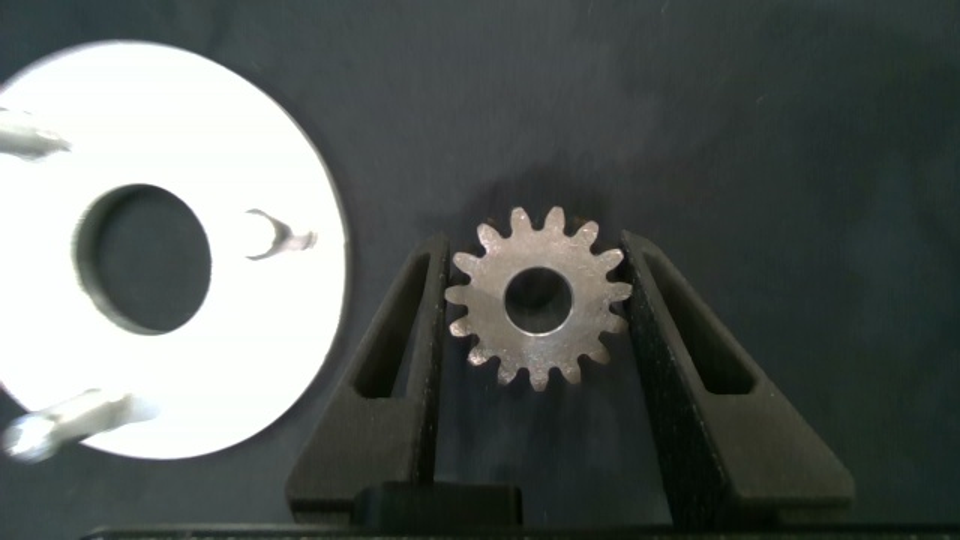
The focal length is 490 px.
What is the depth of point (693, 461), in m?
0.07
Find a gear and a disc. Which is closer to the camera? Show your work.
Gear: pixel (537, 350), depth ≈ 10.9 cm
Disc: pixel (171, 126), depth ≈ 15.5 cm
Comparison: 10.9 < 15.5
Closer: gear
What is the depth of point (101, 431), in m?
0.16
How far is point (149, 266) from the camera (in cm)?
16.8
